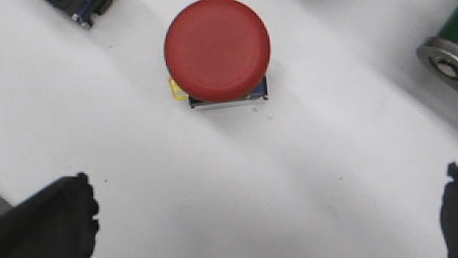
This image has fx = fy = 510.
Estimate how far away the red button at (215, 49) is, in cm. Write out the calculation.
True size ≈ 3.7 cm
Opposite edges: (165, 49), (269, 49)
Size in pixels = 269 - 165 = 104 px
Distance from the camera = focal length × true size / size in pixels = 510 × 3.7 / 104 = 18.1 cm
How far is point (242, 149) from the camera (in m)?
0.248
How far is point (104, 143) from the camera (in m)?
0.246
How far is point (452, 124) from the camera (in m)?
0.252
